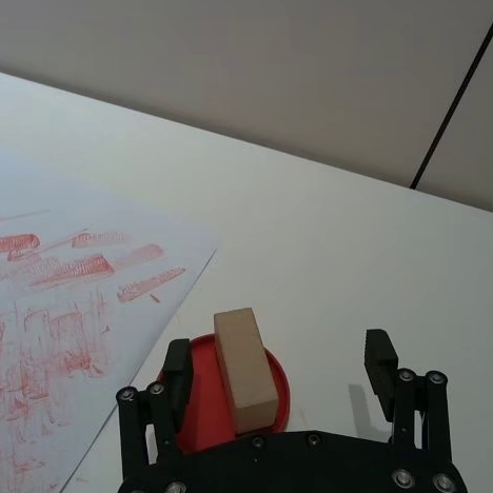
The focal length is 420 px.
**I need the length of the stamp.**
It's 5.2 cm long.

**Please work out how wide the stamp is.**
1.9 cm

